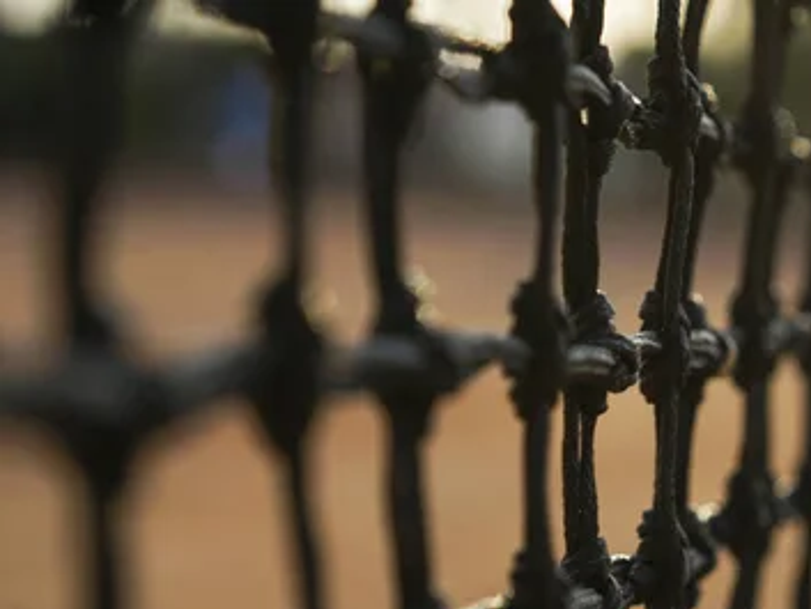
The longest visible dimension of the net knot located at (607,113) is 20 millimetres.
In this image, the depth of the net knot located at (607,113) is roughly 472 millimetres.
